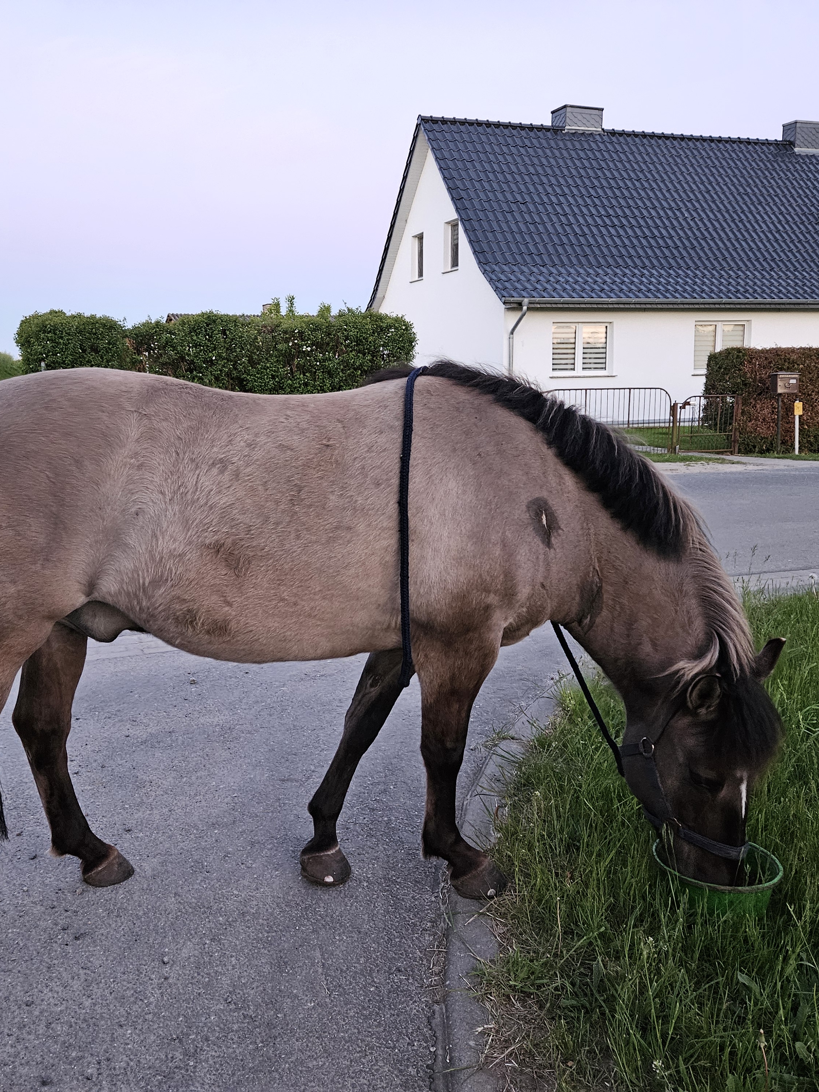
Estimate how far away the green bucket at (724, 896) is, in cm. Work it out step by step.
Opposite edges: (656, 863), (782, 867)
Real size ≈ 35.2 cm
Size in the image = sqrt((782 - 656)^2 + (867 - 863)^2) = 126 px
Focal length ≈ 890 px
Distance from the camera = focal length * real size / size in the image = 890 * 35.2 / 126 = 248.6 cm
